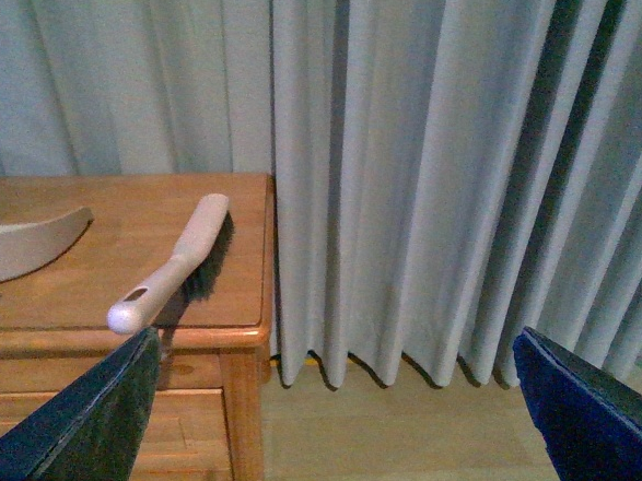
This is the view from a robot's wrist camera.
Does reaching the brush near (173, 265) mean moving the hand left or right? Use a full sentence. To line up with the brush near (173, 265), the gripper must shift left.
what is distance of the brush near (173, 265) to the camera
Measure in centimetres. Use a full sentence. The camera is separated from the brush near (173, 265) by 38.6 cm.
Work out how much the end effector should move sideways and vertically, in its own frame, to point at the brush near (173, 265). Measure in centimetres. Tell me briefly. Move 12.0 cm left and 13.8 cm down.
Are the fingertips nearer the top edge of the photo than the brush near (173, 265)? No.
